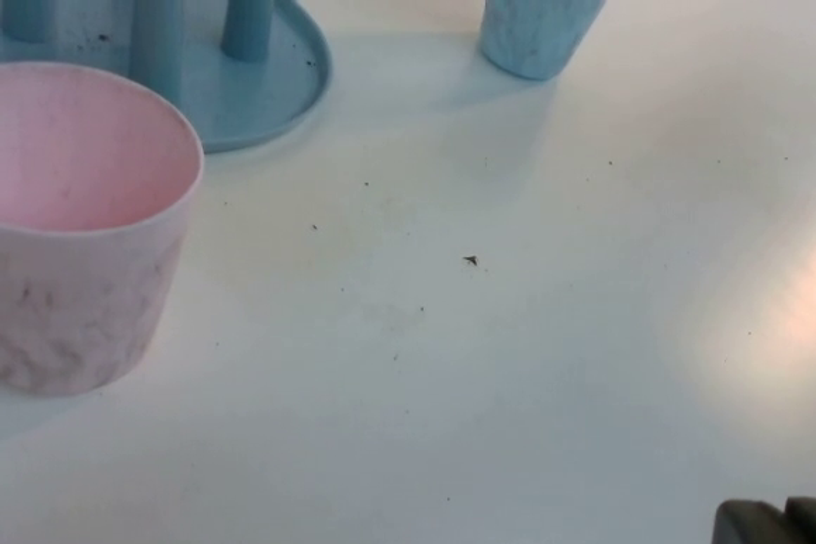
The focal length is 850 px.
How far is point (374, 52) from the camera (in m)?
0.500
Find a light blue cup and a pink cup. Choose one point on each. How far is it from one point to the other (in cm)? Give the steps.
Light blue cup: pixel (529, 35), depth: about 51.8 cm
Pink cup: pixel (102, 162), depth: about 28.9 cm
Gap in the image plane: about 21.0 cm
Depth gap = 51.8 - 28.9 = 22.9 cm
Total distance = sqrt(gap in the image plane^2 + depth gap^2) = sqrt(21.0^2 + 22.9^2) = 31.1 cm
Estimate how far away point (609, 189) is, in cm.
48.6
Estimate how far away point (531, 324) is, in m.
0.390
